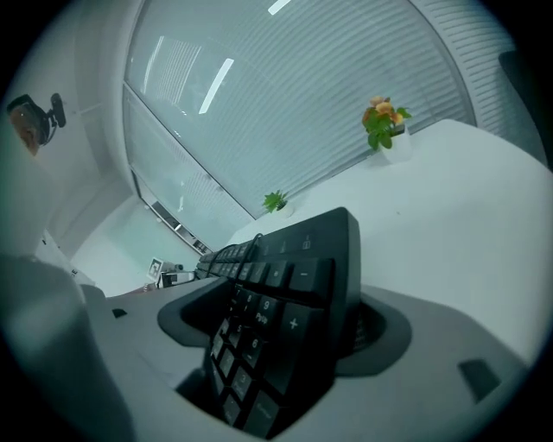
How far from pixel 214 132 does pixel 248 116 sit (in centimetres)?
18.9

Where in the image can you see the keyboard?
[284,293]

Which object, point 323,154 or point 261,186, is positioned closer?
point 323,154

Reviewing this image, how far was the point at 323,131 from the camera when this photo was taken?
38.2 cm

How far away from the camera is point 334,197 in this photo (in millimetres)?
357

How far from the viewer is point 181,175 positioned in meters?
0.772

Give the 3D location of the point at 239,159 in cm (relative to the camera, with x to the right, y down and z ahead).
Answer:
(-17.1, -27.1, 55.6)

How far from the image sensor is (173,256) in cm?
182.0

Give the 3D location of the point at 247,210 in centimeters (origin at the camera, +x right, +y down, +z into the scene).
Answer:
(-17.6, -4.9, 76.6)

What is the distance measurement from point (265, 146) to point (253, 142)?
5.5cm

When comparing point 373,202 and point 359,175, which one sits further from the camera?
point 359,175

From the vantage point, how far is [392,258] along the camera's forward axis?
143 mm

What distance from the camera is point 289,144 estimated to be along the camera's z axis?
451 millimetres

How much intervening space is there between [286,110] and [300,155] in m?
0.169

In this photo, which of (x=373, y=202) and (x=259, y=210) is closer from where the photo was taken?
(x=373, y=202)

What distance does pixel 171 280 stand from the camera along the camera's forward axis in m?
0.256

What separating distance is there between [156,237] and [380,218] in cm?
265.2

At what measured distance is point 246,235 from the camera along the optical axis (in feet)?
2.295
